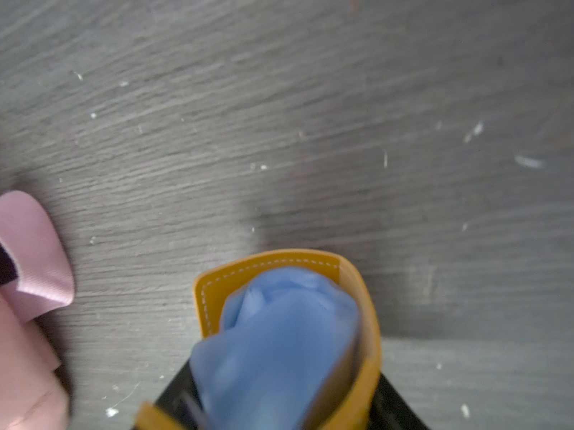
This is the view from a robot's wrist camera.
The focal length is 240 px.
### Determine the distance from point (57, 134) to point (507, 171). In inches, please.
Roughly 6.9 in

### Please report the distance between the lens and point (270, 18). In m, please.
Roughly 0.077 m

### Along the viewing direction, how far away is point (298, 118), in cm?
Roughly 8.4 cm

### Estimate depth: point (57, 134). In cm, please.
Roughly 10.7 cm

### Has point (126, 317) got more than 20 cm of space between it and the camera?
No

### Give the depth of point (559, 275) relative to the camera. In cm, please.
Roughly 8.0 cm

